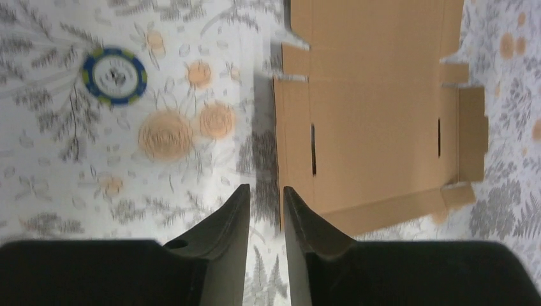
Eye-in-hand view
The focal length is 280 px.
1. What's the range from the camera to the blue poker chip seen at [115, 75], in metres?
~0.189 metres
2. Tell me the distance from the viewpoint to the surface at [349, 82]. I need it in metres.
~0.280 metres
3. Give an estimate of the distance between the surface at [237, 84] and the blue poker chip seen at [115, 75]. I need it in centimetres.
~9.0 centimetres
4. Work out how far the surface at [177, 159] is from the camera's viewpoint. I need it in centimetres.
~21.5 centimetres
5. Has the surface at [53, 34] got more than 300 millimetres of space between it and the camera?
No
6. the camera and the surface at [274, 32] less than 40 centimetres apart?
Yes
